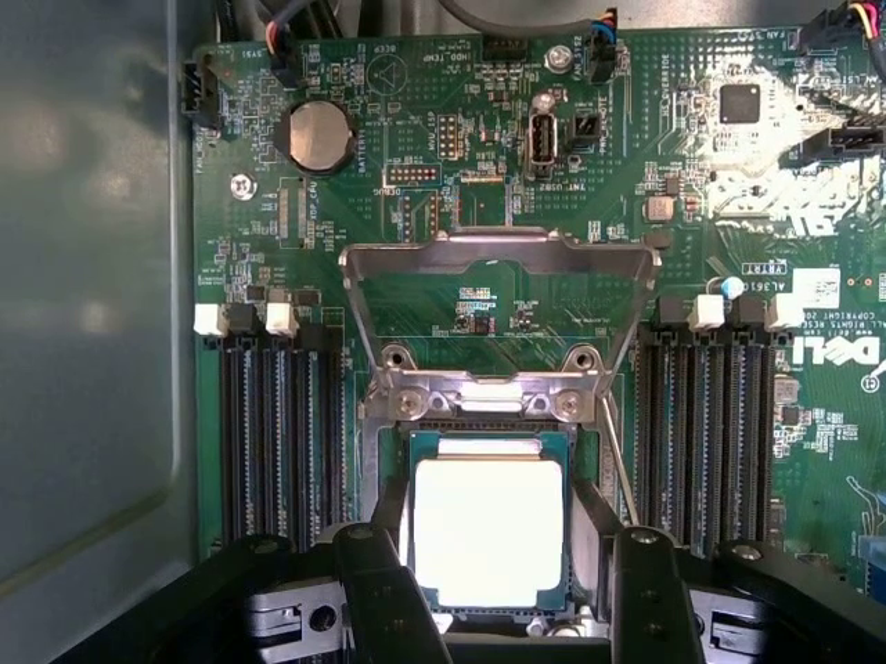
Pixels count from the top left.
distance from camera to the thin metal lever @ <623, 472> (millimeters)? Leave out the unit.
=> 153
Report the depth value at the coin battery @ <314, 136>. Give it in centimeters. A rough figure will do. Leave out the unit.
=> 16
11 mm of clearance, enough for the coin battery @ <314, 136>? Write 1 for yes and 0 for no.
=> 0
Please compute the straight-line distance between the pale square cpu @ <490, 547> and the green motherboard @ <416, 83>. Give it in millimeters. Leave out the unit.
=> 133
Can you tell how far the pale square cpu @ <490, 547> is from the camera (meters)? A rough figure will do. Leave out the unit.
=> 0.14
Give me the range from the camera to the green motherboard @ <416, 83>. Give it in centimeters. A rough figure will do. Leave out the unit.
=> 16
